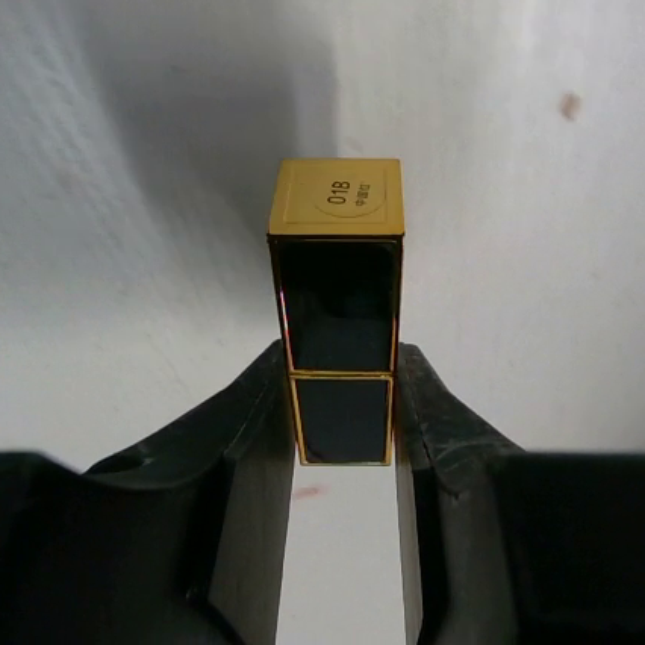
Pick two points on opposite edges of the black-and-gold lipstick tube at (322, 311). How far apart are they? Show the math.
Real size ≈ 2.2 cm
Edge pixels: (279, 311), (398, 311)
Apparent size = 398 - 279 = 119 px
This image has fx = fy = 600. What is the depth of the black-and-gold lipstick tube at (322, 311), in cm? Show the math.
Distance = focal length · real size / apparent size = 600 · 2.2 / 119 = 11.1 cm
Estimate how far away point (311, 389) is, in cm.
12.6
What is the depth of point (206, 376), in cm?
17.9
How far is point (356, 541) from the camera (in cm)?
30.5
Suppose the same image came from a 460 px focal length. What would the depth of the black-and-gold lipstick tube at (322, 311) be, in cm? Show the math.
Distance = focal length · real size / apparent size = 460 · 2.2 / 119 = 8.5 cm
